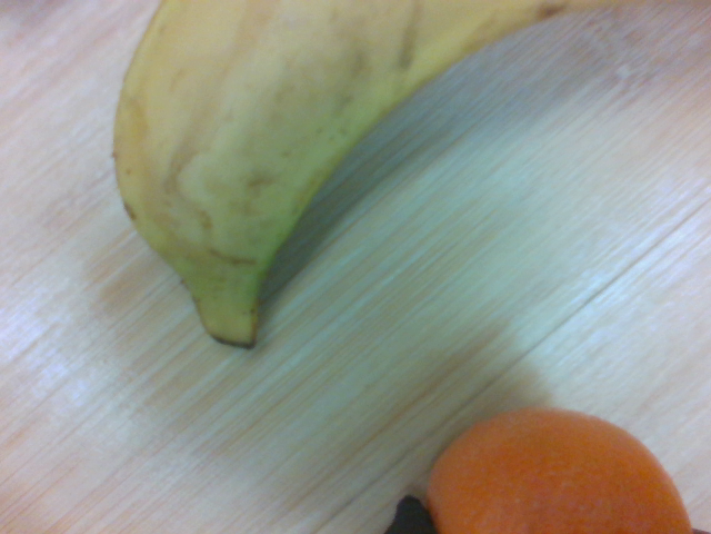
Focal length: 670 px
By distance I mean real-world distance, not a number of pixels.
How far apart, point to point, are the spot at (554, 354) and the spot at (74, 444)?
0.128 m
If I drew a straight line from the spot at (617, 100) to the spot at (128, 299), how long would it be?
0.136 m
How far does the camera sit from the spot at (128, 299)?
0.175 m
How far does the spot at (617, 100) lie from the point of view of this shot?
0.175 m
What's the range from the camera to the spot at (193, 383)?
0.177 m
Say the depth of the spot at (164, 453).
0.178 m
